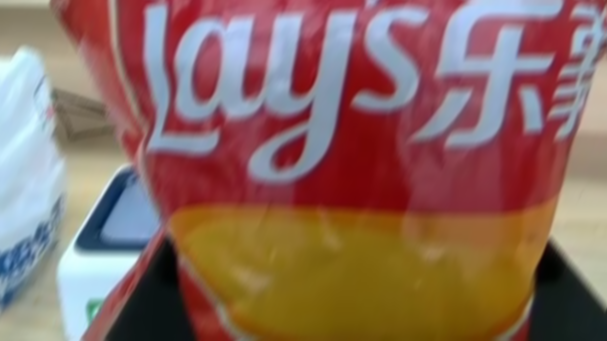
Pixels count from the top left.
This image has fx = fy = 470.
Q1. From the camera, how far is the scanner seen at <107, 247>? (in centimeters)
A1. Roughly 27.8 centimeters

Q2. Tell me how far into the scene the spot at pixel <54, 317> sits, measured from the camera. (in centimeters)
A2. Roughly 30.6 centimeters

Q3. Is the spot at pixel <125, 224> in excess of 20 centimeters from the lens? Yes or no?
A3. Yes

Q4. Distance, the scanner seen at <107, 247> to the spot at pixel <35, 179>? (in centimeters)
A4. Roughly 10.4 centimeters

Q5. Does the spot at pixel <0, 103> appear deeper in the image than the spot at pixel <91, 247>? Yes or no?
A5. Yes

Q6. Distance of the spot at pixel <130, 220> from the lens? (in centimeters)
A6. Roughly 30.3 centimeters

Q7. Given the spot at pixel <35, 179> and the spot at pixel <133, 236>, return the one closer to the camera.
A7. The spot at pixel <133, 236>

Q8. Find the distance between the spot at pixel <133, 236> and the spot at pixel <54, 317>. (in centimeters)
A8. Roughly 8.0 centimeters

